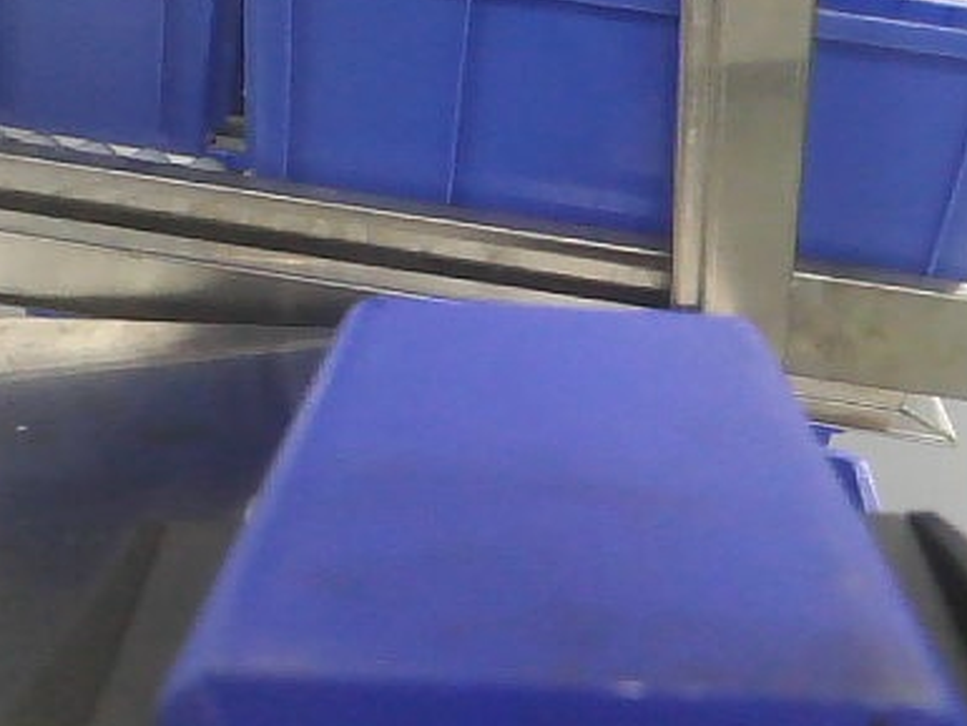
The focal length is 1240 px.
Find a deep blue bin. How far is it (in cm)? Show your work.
Pixel: (556, 631)
Edges: (207, 604), (907, 604)
Apparent size = 907 - 207 = 700 px
Actual size: about 4.2 cm
Distance = focal length * actual size / apparent size = 1240 * 4.2 / 700 = 7.4 cm
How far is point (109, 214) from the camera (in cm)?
73.0
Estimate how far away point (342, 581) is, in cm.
7.6
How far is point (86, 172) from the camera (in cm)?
72.1
